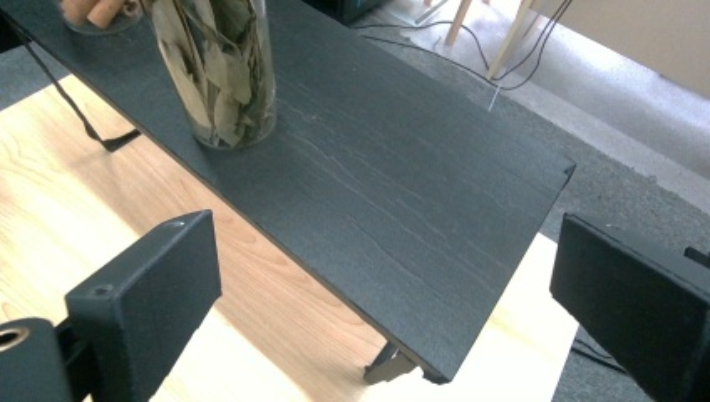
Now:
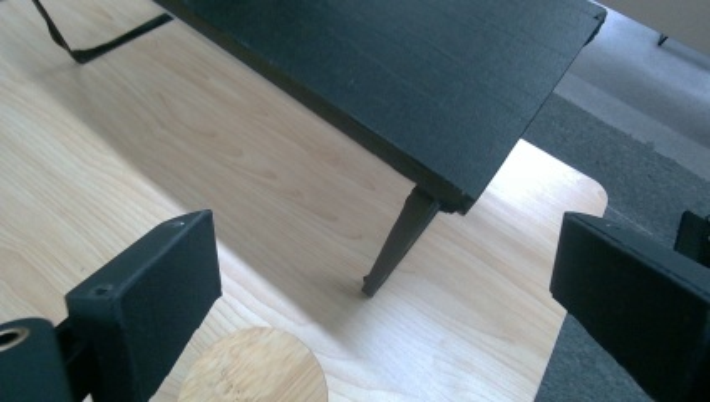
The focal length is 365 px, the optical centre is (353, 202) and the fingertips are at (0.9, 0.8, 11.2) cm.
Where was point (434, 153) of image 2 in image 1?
[413, 331]
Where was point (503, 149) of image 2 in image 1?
[477, 328]
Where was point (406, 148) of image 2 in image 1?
[388, 325]
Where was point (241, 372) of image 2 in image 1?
out of view
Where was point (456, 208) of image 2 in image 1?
[434, 380]
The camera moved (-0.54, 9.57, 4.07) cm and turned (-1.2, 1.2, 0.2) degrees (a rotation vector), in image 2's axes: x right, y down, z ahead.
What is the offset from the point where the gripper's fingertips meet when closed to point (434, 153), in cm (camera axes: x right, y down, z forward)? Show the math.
In image 1: (413, 331)
Lens distortion: small
Corrected for the turn = (413, 331) rotated by (1.2, -1.2, -0.2) degrees = (405, 322)
Shift in y = 322 - 153 = 169 px
Pixels from centre = 322 - 202 = 120 px
Depth = (focal length × move down - pixels from centre × move ahead) / shift = (365 × 9.57 - 120 × 4.07) / 169 = (3493.05 - 488.4) / 169 = 3004.65 / 169 = 17.8 cm
Right of the camera = (x - centre x) × depth / focal length = (434 - 353) × 17.8 / 365 = 4.0 cm
Down from the camera = (y - centre y) × depth / focal length = (153 - 202) × 17.8 / 365 = -2.4 cm
Offset = (right, down, depth) - fingertips = (4.0, -2.4, 17.8) - (0.9, 0.8, 11.2) = (3.1, -3.2, 6.6) cm
Would closing now pinch that exact spot? no
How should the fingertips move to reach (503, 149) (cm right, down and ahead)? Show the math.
In image 1: (477, 328)
Lens distortion: small
Corrected for the turn = (477, 328) rotated by (1.2, -1.2, -0.2) degrees = (468, 318)
Shift in y = 318 - 149 = 169 px
Pixels from centre = 318 - 202 = 116 px
Depth = (focal length × move down - pixels from centre × move ahead) / shift = (365 × 9.57 - 116 × 4.07) / 169 = (3493.05 - 472.12) / 169 = 3020.93 / 169 = 17.9 cm
Right of the camera = (x - centre x) × depth / focal length = (503 - 353) × 17.9 / 365 = 7.4 cm
Down from the camera = (y - centre y) × depth / focal length = (149 - 202) × 17.9 / 365 = -2.6 cm
Offset = (right, down, depth) - fingertips = (7.4, -2.6, 17.9) - (0.9, 0.8, 11.2) = (6.5, -3.4, 6.7) cm
Would closing now pinch that exact spot? no
